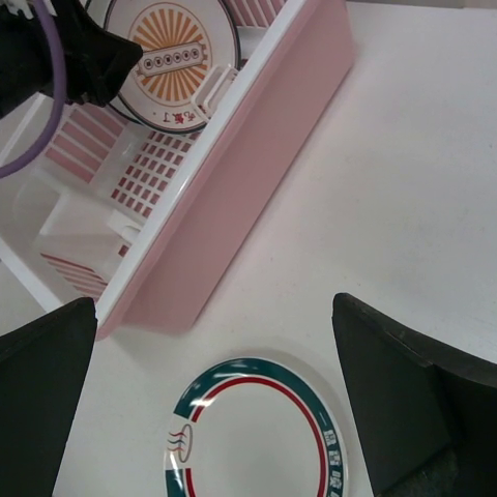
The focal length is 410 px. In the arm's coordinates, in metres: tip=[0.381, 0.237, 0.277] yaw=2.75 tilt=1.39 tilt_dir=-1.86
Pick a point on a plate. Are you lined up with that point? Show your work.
Plate: at (252, 432)
Spot straight below the gripper: (362, 395)
Gap right in the picture ≈ -0.103 m
Gap up in the picture ≈ -0.023 m
Picture right, in the arm's axes = (cos(yaw), sin(yaw)) = (cos(2.75), sin(2.75)) = (-0.924, 0.382)
Picture up, in the arm's axes = (-sin(yaw), cos(yaw)) = (-0.382, -0.924)
Move = gap right · picture right + gap up · picture up = -0.103 · (-0.924, 0.382) + (-0.023) · (-0.382, -0.924) = (0.104, -0.018) m
Goal = tip + move = (0.381, 0.237) + (0.104, -0.018) = (0.485, 0.219) m
Distance to move = √(0.104² + (-0.018)²) = 0.106 m
Lined up (within 0.02 m)? 0.106 ≥ 0.02, so no
